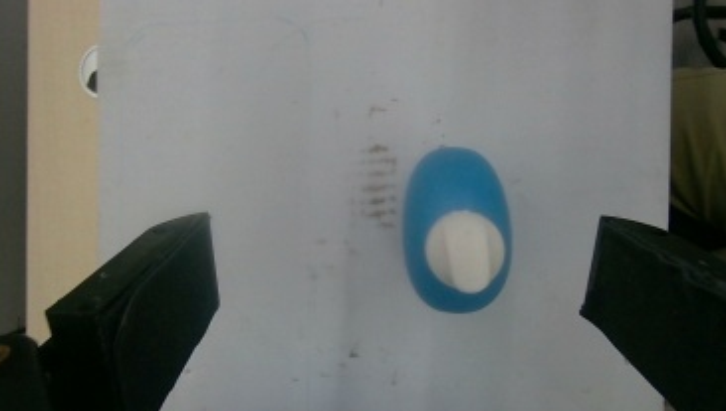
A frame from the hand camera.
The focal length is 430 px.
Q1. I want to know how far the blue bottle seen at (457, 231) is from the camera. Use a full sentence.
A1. The depth of the blue bottle seen at (457, 231) is 18.3 cm.

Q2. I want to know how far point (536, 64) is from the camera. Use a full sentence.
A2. The depth of point (536, 64) is 36.0 cm.

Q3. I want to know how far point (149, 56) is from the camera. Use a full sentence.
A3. The depth of point (149, 56) is 39.3 cm.

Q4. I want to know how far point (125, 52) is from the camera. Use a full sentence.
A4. The depth of point (125, 52) is 39.6 cm.

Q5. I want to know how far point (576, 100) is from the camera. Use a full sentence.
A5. The depth of point (576, 100) is 35.7 cm.

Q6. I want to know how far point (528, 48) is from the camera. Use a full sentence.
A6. The depth of point (528, 48) is 36.0 cm.

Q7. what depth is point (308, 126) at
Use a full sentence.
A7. The scene depth at point (308, 126) is 38.0 cm.

